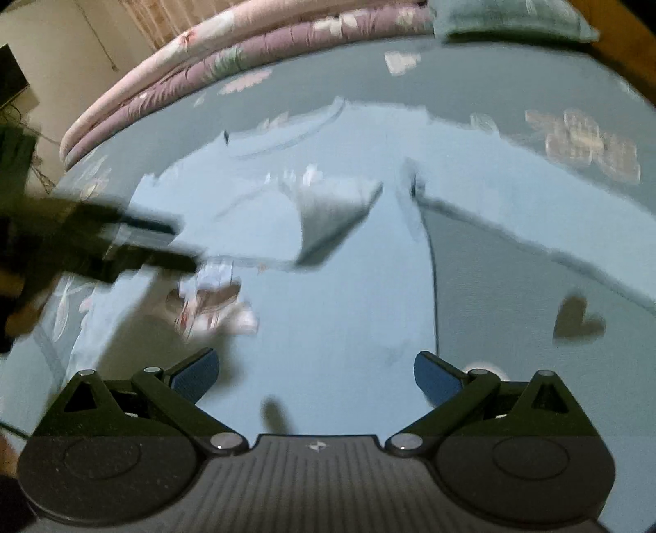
### How far is the sleeve seen at x=533, y=229 from where the picture was taken (millimeters)?
It's roughly 187 mm from the lens.

### How far is the spot at x=279, y=71 from where the picture was taken (millimeters)?
It's roughly 606 mm from the lens.

### How far is the spot at x=424, y=422 from where the picture was taken (millimeters)?
It's roughly 63 mm from the lens.

### How far is the spot at x=463, y=187 from where the picture was taken (millimeters)?
It's roughly 228 mm from the lens.

